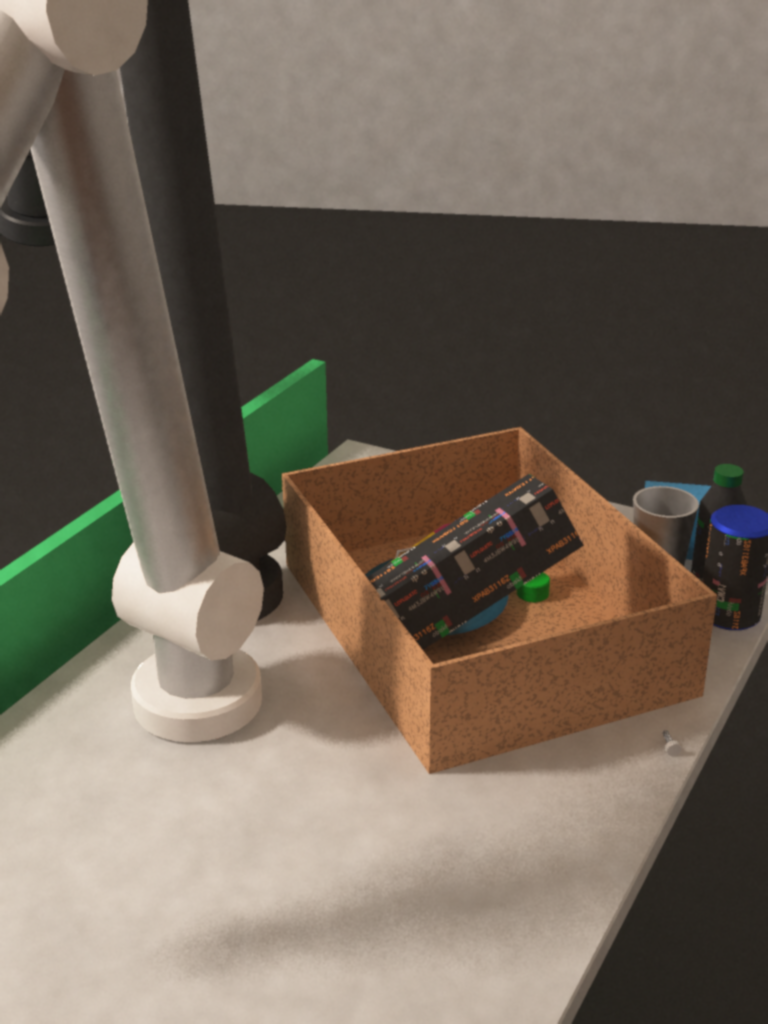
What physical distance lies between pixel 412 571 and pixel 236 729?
0.745 ft

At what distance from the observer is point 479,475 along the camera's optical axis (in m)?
1.623

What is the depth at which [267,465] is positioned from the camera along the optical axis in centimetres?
176.5

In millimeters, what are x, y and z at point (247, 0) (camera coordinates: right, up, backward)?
(-467, 1749, -4654)

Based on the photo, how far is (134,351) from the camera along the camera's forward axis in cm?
108.8

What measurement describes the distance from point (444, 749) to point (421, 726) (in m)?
0.030

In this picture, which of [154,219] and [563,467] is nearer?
[154,219]

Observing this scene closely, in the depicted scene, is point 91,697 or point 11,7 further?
point 91,697

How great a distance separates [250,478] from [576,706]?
42.4 centimetres

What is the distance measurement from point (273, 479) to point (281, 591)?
1.036 feet

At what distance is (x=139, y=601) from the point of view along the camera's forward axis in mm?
1257

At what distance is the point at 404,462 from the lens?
5.156 ft

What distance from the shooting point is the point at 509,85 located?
4657mm

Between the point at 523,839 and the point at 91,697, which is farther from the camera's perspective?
the point at 91,697

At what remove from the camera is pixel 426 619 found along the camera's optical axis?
1308mm

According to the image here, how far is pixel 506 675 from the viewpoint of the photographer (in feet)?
4.061

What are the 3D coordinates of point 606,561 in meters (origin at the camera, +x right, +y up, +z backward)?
(0.242, -0.054, -1.478)
